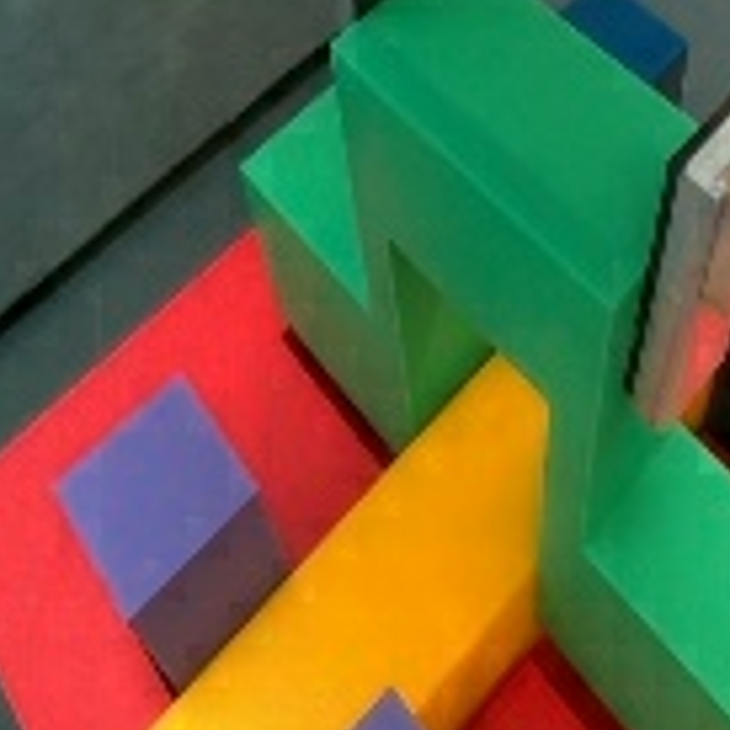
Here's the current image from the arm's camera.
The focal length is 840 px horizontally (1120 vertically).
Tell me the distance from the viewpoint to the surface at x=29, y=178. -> 34.0 cm
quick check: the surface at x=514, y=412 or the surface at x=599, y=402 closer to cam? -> the surface at x=599, y=402
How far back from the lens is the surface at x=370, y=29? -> 15.0 cm
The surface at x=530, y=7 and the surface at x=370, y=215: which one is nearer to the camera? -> the surface at x=530, y=7
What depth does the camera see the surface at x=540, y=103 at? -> 13.7 cm
